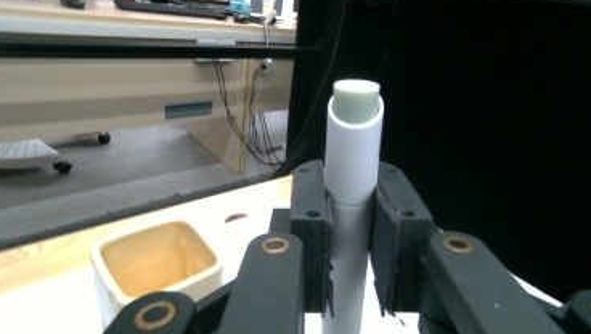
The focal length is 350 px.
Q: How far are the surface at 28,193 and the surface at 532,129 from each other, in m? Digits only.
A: 1.922
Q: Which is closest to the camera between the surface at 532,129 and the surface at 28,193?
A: surface at 532,129
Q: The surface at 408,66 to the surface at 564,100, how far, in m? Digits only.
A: 0.584
